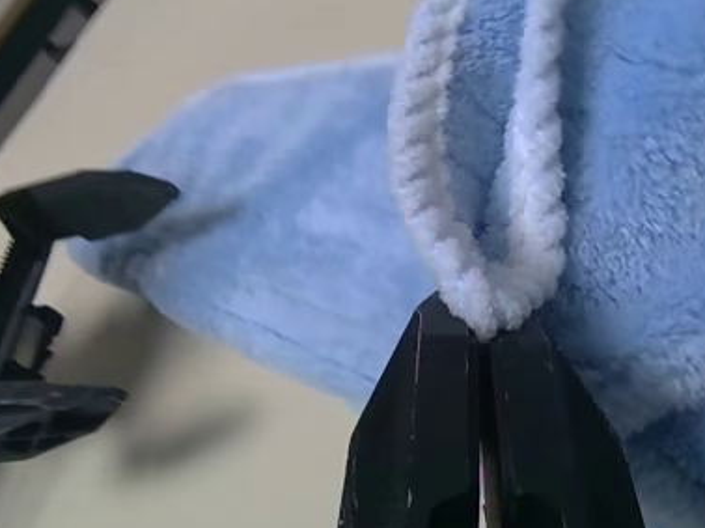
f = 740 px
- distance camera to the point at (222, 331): 29 centimetres
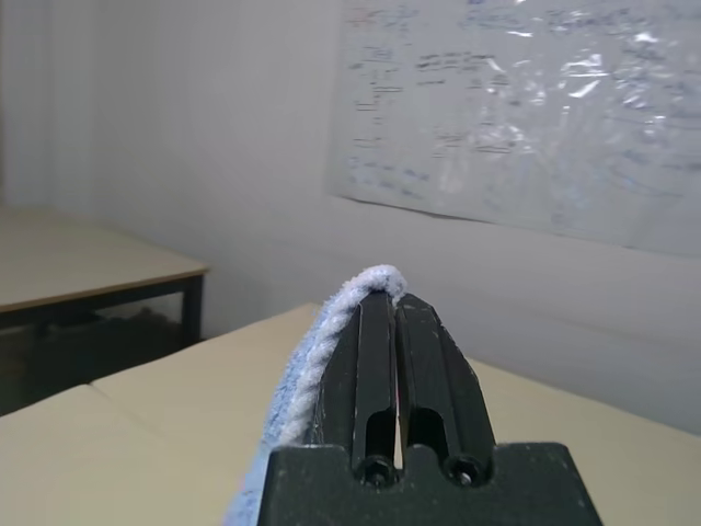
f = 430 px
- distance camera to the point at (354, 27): 93 centimetres
